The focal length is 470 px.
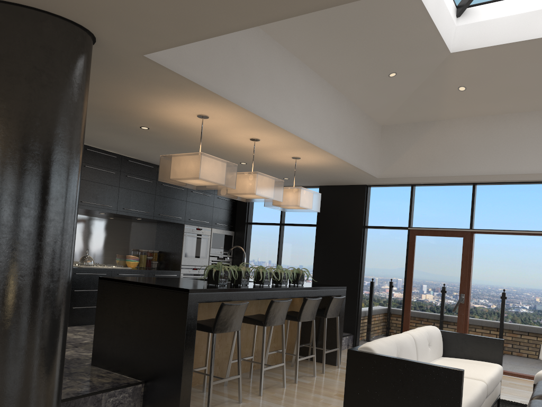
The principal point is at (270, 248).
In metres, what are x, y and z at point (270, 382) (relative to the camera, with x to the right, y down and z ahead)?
(0.00, 1.49, 5.18)

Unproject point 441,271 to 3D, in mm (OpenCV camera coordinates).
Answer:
(2599, 346, 7114)

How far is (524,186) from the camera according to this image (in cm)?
665

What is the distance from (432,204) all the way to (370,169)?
4.02 feet

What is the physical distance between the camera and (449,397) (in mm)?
3051

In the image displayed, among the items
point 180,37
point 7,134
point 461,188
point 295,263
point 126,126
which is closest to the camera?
point 7,134

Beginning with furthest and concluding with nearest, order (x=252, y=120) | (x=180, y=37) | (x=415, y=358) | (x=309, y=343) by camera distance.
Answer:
(x=309, y=343), (x=252, y=120), (x=415, y=358), (x=180, y=37)

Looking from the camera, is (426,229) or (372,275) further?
(372,275)

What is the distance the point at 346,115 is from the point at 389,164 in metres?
1.34

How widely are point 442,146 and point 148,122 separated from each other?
4.12m

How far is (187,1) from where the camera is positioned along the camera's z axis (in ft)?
8.41

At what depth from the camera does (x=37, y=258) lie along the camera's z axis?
281 cm

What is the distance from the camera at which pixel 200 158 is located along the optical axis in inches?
169

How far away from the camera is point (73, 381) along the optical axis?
390 cm

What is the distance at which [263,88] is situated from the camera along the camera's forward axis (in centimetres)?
456

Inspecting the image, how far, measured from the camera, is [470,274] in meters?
6.91

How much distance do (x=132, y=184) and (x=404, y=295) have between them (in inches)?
181

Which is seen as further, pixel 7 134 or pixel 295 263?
pixel 295 263

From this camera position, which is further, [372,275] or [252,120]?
[372,275]

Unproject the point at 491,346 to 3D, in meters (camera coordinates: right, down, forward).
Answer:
(2.23, 0.99, 4.73)

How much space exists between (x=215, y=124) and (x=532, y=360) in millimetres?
6724

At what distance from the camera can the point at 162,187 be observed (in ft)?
25.1

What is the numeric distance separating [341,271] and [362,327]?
3.26ft
